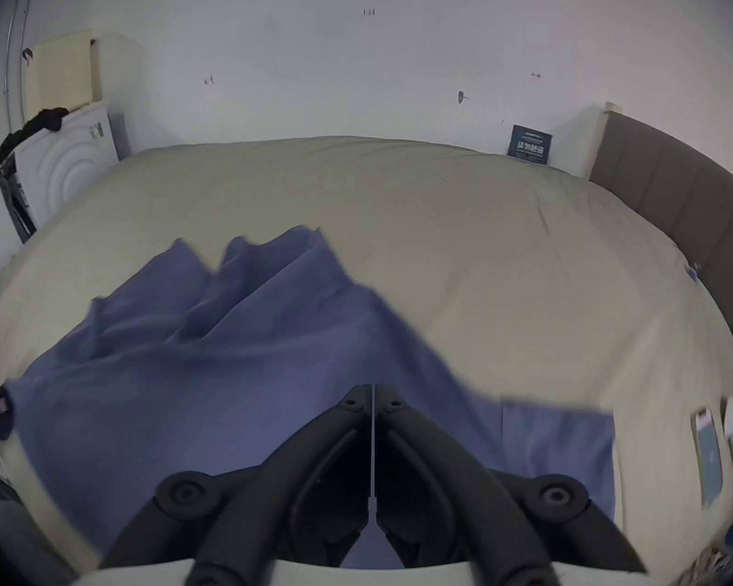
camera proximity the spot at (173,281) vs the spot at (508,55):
The spot at (173,281).
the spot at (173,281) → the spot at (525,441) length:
40 cm.
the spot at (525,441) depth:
17 cm.
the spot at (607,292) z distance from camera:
28 cm.
